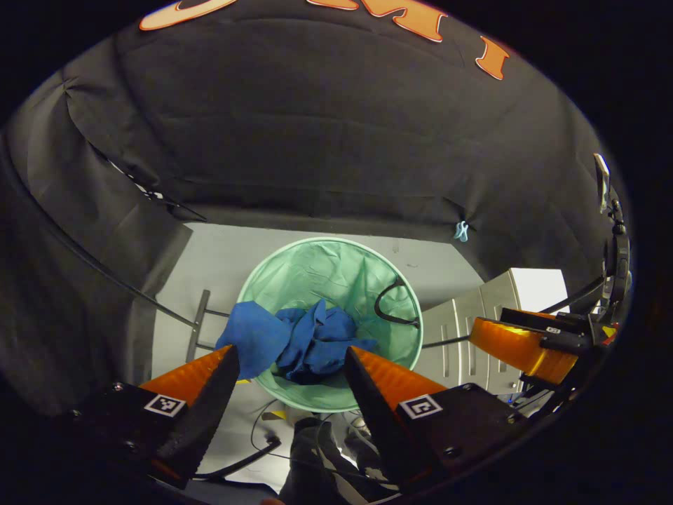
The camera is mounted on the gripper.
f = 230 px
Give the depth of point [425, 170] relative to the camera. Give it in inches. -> 28.4 in
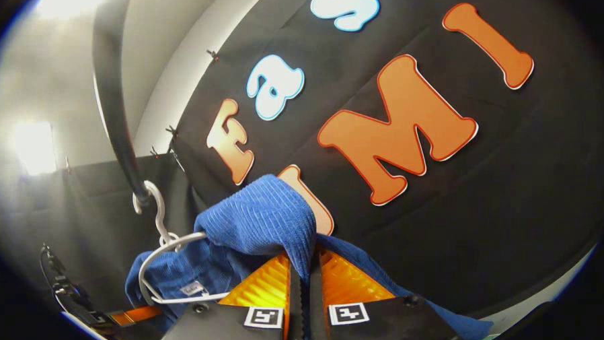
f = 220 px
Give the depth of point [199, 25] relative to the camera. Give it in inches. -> 34.5 in
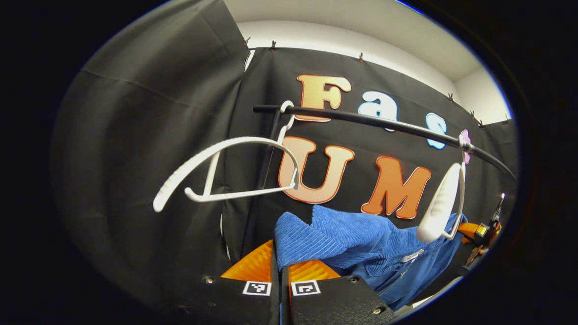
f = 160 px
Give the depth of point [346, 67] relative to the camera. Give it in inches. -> 28.3 in
